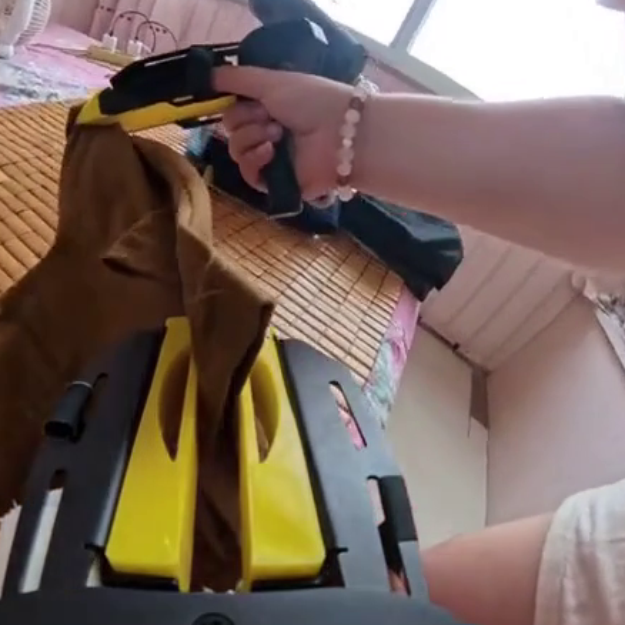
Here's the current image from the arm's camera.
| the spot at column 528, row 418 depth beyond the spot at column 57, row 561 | 67 inches |
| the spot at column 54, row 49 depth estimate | 44 inches |
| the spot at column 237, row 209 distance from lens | 30 inches |
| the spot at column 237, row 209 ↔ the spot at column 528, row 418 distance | 66 inches |
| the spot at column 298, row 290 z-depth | 27 inches |
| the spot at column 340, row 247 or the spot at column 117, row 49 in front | the spot at column 340, row 247 |
